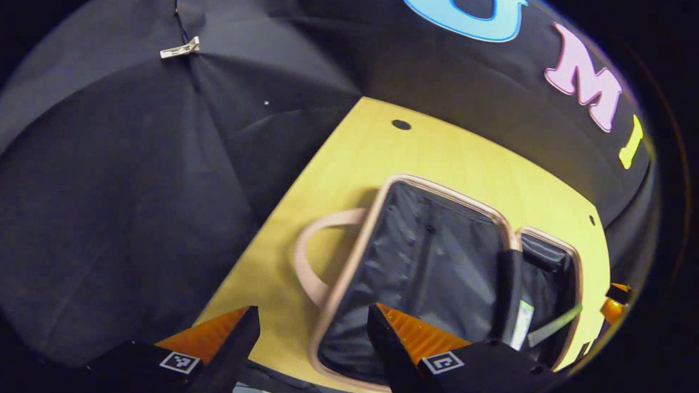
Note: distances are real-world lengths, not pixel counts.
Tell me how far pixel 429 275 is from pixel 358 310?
0.094 meters

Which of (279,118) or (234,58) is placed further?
(279,118)

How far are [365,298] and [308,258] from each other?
10.3cm

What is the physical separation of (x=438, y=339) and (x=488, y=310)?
0.628 ft

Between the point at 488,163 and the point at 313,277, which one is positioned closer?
the point at 313,277

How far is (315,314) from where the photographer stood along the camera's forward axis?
0.225m

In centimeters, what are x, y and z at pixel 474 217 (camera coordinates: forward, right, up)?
(28.6, 17.6, -3.1)

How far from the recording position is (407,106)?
1.974ft

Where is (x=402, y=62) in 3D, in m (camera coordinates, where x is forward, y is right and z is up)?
(0.464, 0.146, 0.372)

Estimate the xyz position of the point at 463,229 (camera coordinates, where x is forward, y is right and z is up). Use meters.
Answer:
(0.277, 0.155, -0.048)

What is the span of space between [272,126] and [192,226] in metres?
0.345

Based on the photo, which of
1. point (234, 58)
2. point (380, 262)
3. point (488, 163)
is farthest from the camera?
point (488, 163)

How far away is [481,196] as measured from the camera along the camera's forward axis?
0.420 metres

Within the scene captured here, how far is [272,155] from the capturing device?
0.514m

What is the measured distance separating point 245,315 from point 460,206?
285 millimetres

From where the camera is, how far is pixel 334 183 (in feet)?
1.222

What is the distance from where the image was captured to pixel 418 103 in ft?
1.899

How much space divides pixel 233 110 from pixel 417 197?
451mm

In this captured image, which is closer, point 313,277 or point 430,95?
point 313,277

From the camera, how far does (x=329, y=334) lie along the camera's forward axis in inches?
6.54

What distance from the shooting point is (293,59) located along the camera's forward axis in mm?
463

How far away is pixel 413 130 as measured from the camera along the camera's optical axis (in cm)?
53.5

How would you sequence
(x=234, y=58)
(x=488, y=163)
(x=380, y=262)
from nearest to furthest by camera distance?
(x=380, y=262)
(x=234, y=58)
(x=488, y=163)
